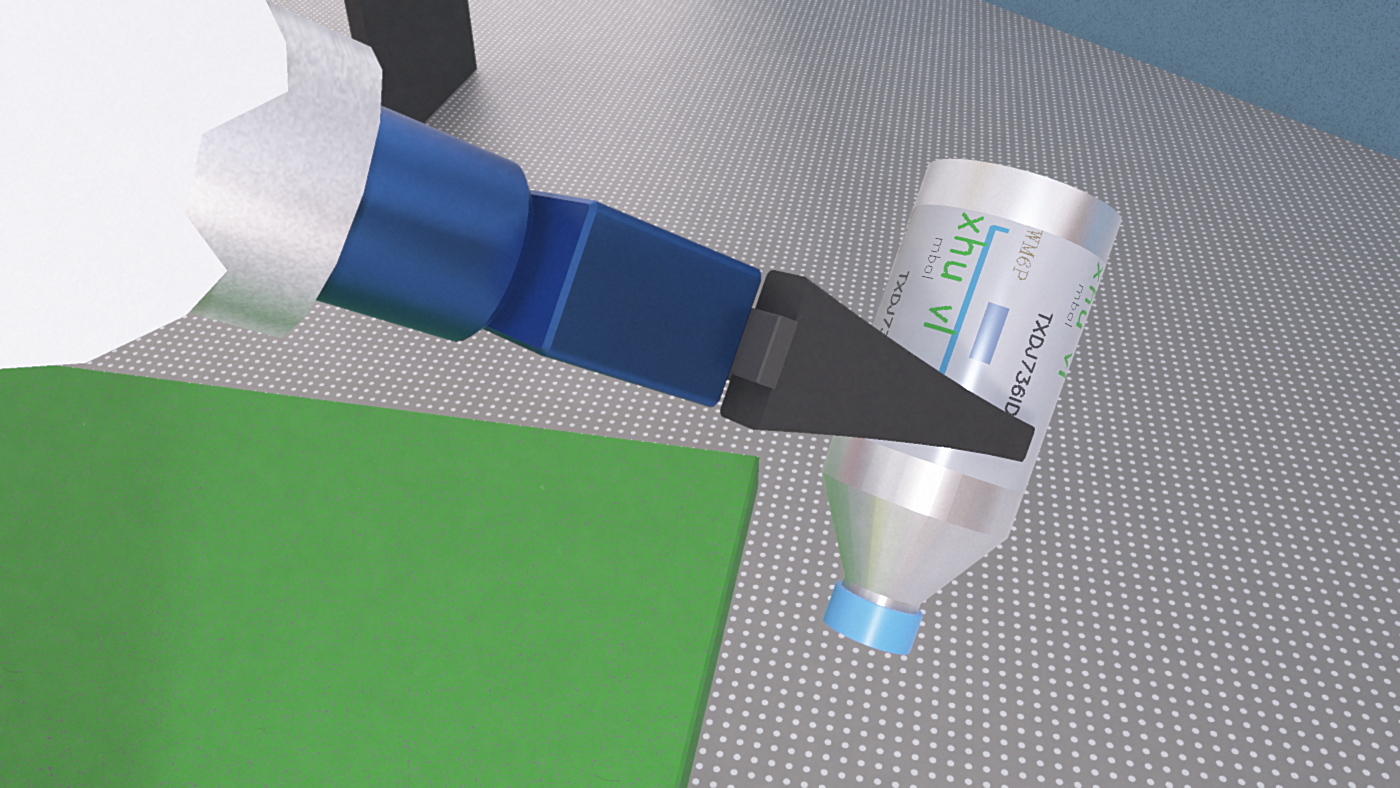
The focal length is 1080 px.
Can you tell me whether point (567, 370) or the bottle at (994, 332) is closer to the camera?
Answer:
The bottle at (994, 332).
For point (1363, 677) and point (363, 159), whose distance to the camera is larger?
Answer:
Point (1363, 677).
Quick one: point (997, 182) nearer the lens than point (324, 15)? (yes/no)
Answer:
Yes.
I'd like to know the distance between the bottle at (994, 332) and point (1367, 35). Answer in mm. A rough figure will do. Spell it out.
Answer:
Three thousand thirty-one millimetres.
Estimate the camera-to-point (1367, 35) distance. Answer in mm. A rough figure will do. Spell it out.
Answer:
Two thousand seven hundred thirty-four millimetres.
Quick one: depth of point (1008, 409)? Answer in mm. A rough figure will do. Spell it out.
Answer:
Three hundred twenty-three millimetres.
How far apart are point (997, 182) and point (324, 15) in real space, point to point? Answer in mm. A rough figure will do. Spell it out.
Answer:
Three thousand eight hundred twenty-three millimetres.
